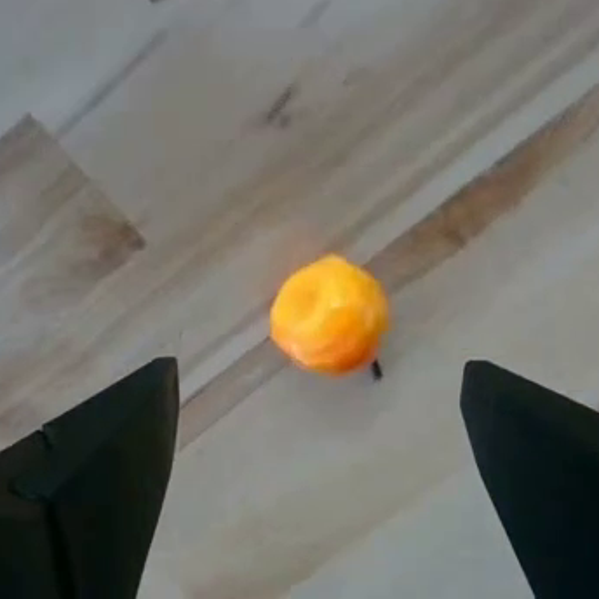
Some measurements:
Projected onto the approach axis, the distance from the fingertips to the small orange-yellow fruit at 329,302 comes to 38 mm.
